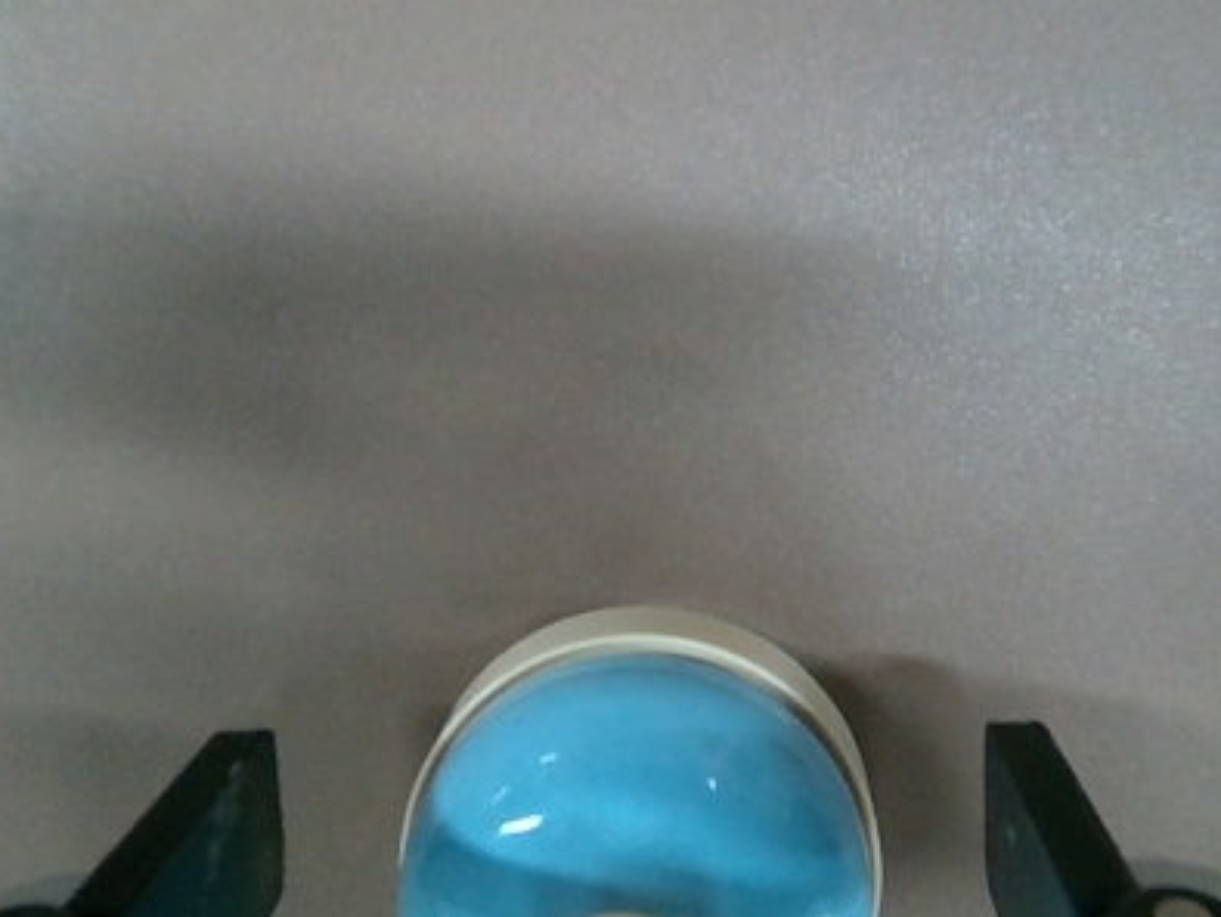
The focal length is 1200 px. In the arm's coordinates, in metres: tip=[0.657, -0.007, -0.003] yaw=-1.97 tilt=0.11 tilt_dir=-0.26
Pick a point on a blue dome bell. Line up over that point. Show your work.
Blue dome bell: pixel (636, 859)
Going straight down, the gripper lands at: (632, 747)
Offset right in the image: about 0.003 m
Offset up in the image: about -0.002 m
Image right, in the arm's axes = (cos(yaw), sin(yaw)) = (cos(-1.97), sin(-1.97)) = (-0.389, -0.921)
Image up, in the arm's axes = (-sin(yaw), cos(yaw)) = (0.921, -0.389)
Move = offset right * image right + offset up * image up = 0.003 * (-0.389, -0.921) + (-0.002) * (0.921, -0.389) = (-0.003, -0.002) m
New position = tip + move = (0.657, -0.007) + (-0.003, -0.002) = (0.654, -0.009) m
Distance to move = sqrt((-0.003)^2 + (-0.002)^2) = 0.004 m
Lined up before the move (within 0.02 m)? 0.004 < 0.02, so yes
